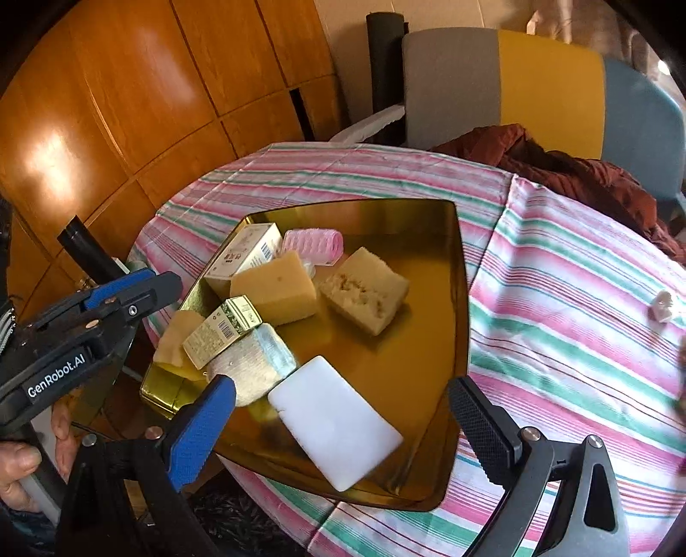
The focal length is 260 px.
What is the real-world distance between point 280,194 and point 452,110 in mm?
726

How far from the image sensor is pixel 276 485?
171 mm

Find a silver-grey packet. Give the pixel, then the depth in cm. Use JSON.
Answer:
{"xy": [253, 364], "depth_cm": 19.0}

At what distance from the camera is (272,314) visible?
0.240 meters

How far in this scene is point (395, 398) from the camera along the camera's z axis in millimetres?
196

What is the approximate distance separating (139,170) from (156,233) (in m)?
0.286

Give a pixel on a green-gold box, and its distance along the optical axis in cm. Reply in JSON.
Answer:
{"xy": [223, 330], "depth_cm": 19.9}

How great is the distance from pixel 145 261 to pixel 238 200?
25.7 cm

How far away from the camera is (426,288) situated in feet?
0.823

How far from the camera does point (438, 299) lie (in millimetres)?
240

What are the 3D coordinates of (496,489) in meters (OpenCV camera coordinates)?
(0.111, 0.135, 0.127)

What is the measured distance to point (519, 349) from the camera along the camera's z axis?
18.7 cm

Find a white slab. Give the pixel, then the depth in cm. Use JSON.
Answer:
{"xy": [339, 420], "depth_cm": 16.9}

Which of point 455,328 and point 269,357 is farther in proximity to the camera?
point 455,328

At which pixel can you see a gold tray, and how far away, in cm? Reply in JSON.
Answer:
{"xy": [463, 300], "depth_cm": 18.6}

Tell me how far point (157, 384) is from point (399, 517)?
25.1cm

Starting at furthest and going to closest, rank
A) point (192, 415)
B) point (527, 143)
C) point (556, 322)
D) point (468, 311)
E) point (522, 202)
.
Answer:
point (527, 143)
point (522, 202)
point (556, 322)
point (468, 311)
point (192, 415)

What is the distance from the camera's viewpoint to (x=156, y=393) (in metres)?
0.210

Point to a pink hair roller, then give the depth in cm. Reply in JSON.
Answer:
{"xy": [313, 247], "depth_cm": 28.9}

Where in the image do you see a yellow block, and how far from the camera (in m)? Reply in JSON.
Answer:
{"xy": [275, 291], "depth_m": 0.232}

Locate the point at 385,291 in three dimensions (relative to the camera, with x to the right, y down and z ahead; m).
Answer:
(0.038, -0.007, 0.225)

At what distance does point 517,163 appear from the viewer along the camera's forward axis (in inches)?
15.64

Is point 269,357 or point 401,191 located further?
point 401,191
